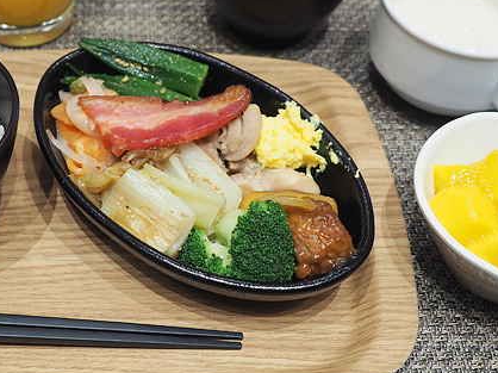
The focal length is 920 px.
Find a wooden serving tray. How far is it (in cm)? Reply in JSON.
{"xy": [103, 288], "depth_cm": 40.3}
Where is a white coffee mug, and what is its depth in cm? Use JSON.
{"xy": [462, 32], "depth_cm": 47.7}
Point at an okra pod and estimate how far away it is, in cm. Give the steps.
Pixel: (150, 64)
Endpoints: (80, 42), (203, 81)
Apparent size = √((203 - 80)² + (81 - 42)²) = 129 px
Physical size ≈ 6.3 cm
Distance = focal length × physical size / apparent size = 920 × 6.3 / 129 = 44.9 cm
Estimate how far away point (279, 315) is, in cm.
39.6
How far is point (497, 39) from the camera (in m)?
0.474
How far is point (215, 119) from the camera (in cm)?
42.3
